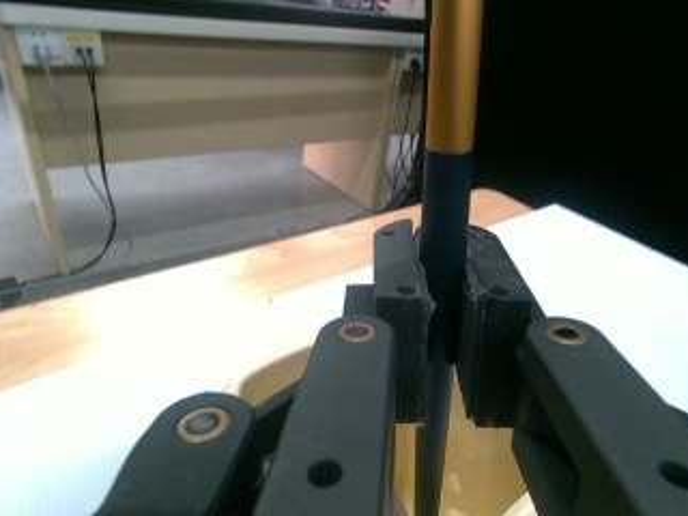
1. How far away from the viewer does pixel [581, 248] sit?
approximately 47 centimetres
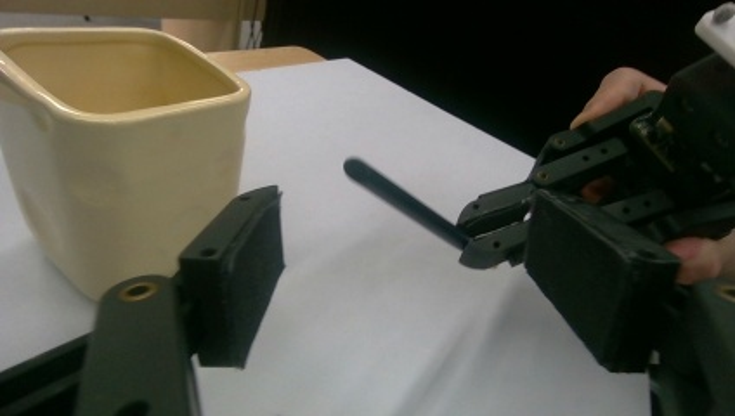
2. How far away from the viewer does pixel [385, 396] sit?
approximately 20 centimetres
